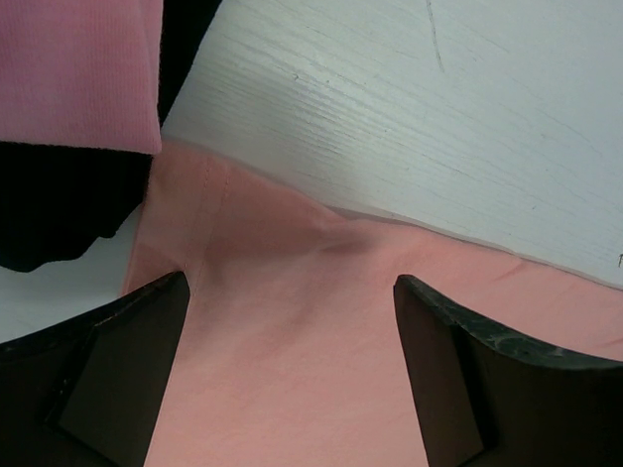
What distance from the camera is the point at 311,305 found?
17.5cm

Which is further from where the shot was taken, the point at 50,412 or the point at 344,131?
the point at 344,131

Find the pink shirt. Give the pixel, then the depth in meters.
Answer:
(72,66), 0.073 meters

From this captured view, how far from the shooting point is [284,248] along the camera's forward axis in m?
0.16

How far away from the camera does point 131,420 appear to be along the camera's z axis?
0.10 m

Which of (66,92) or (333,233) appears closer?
(66,92)

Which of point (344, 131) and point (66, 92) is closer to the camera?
point (66, 92)

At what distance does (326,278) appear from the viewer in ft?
0.56

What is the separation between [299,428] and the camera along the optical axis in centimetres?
20.9

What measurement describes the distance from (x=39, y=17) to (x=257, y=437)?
0.20m

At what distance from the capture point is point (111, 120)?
3.21 inches

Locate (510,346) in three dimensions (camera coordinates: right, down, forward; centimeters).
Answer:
(4.0, 2.3, 7.9)

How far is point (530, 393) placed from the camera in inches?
2.37

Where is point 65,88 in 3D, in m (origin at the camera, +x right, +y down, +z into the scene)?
(-0.048, -0.029, 0.075)

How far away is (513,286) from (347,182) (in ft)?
0.38

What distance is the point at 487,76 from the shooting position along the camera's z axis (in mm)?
154

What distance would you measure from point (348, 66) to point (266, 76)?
0.03 m

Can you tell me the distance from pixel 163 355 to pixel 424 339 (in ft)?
0.27
